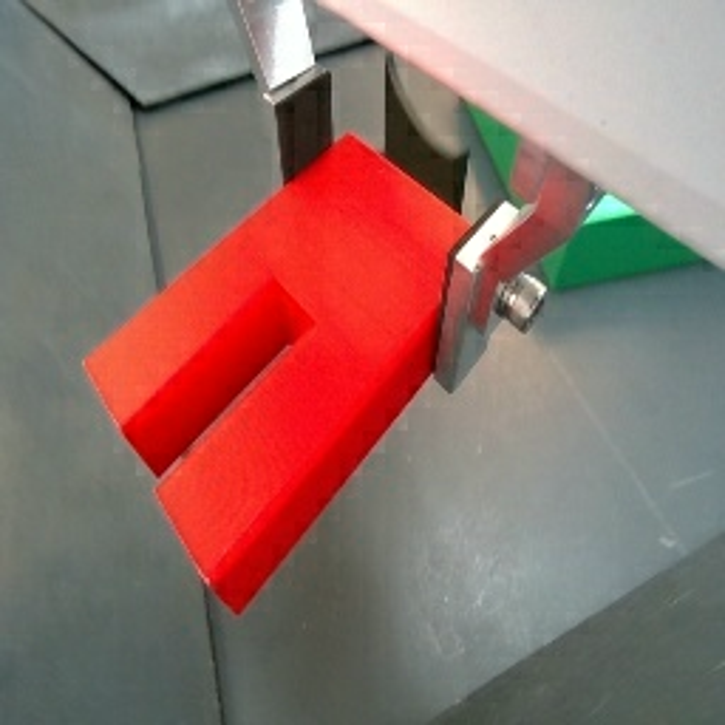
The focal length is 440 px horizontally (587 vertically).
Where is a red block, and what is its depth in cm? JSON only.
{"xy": [307, 284], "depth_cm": 13.8}
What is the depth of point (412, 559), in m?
0.248
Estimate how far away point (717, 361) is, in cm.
29.9
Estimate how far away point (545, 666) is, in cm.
20.7
